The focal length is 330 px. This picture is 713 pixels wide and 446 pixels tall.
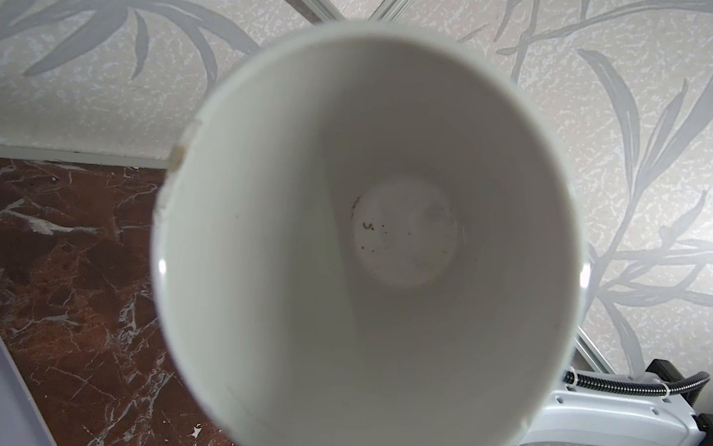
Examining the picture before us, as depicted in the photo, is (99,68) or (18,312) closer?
(18,312)

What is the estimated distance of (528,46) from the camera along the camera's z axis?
649mm

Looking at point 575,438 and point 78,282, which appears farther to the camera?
point 78,282

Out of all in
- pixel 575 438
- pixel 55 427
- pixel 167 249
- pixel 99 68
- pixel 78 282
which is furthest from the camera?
pixel 99 68

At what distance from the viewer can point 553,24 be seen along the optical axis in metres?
0.63

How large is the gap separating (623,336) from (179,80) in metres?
0.92

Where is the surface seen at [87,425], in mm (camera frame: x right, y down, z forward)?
(-261, 185, 338)

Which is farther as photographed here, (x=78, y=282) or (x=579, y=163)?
(x=579, y=163)

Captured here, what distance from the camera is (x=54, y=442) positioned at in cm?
30.8

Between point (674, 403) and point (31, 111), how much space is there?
0.80m

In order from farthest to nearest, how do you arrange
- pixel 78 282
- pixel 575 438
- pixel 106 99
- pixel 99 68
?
pixel 106 99, pixel 99 68, pixel 78 282, pixel 575 438

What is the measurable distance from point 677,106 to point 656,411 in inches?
21.24

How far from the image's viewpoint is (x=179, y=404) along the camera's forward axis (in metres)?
0.41

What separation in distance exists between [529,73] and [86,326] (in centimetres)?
79.6

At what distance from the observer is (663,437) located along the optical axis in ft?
0.90

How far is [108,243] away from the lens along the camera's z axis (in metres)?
0.47

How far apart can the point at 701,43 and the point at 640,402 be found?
0.61 meters

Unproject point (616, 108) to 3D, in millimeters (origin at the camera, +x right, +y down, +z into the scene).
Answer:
(485, -198, 596)

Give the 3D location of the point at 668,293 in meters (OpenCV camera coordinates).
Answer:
(0.586, 0.124, 0.580)

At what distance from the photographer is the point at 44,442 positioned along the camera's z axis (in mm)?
309

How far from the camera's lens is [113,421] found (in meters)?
0.35

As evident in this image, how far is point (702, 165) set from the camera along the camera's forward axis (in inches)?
21.60

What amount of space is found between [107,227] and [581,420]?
60.4 centimetres
